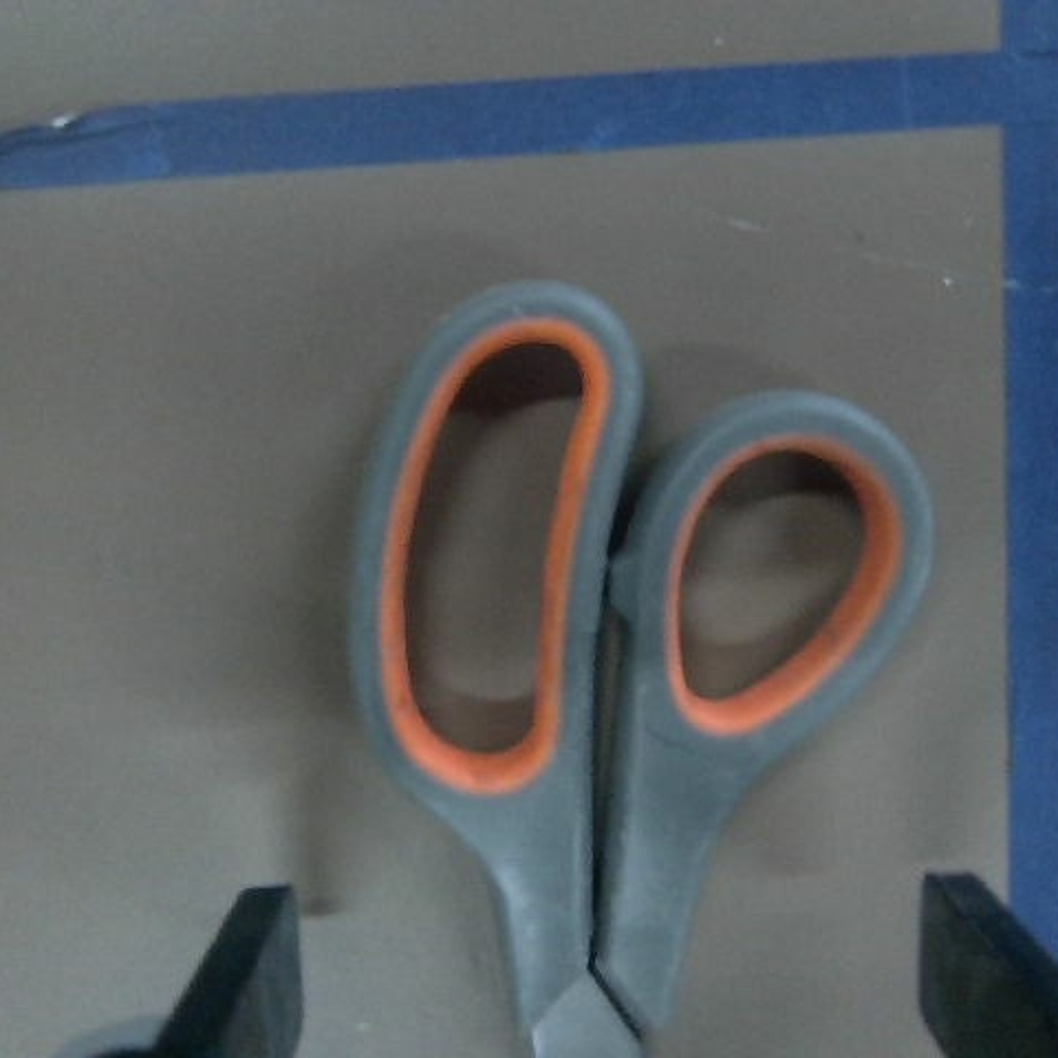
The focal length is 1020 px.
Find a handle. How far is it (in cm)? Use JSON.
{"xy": [514, 803], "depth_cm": 14.3}
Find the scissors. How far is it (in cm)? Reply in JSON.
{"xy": [594, 931], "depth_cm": 14.8}
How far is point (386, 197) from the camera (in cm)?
13.9
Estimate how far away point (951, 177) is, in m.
0.144
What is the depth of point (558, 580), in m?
0.142
